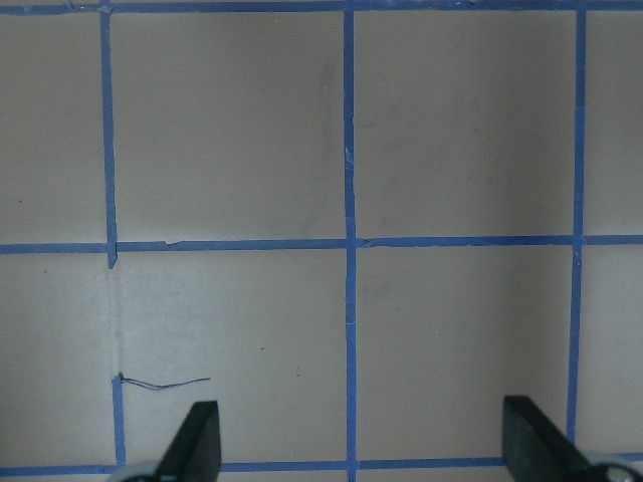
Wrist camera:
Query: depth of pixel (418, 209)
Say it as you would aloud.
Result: Forty-eight centimetres.
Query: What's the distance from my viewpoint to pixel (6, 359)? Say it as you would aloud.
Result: Forty-nine centimetres.
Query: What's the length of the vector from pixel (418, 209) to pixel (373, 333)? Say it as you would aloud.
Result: Fourteen centimetres.
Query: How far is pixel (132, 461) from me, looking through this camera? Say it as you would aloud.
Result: Fifty centimetres.
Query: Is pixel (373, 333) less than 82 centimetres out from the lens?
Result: Yes.
